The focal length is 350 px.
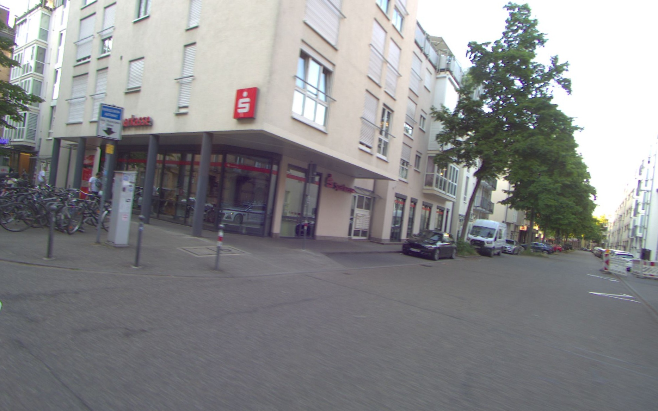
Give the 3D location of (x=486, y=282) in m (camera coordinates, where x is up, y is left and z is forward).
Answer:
(-2.38, -5.02, 11.04)

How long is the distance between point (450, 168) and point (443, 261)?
12.7 m

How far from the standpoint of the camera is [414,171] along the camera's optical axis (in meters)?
23.7

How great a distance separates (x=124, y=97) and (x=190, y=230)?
6.26 m

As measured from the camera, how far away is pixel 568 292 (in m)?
11.2

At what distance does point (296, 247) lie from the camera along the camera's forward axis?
12.2 m

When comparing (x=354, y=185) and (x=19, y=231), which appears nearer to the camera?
(x=19, y=231)

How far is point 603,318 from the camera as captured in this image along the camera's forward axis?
7.68 m

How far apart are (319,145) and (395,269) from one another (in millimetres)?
4704

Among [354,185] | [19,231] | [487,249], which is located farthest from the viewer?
[487,249]

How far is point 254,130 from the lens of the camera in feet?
32.2

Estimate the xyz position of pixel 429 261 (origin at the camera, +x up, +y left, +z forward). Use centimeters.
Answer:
(-249, -461, 1598)

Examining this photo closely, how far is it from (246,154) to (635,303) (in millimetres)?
13607

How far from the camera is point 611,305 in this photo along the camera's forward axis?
32.0 ft

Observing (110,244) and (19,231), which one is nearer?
(110,244)

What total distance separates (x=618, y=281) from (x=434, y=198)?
12533 mm

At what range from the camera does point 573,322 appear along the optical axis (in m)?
6.85

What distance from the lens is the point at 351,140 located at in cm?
1313

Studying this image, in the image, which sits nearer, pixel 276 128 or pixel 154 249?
pixel 154 249

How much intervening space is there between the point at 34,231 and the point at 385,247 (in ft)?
46.8

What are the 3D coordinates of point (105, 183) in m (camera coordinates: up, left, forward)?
(0.88, 9.30, 14.46)

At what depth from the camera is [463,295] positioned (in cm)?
816

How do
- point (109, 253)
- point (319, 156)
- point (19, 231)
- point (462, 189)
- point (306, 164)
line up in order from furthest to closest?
point (462, 189), point (306, 164), point (319, 156), point (19, 231), point (109, 253)
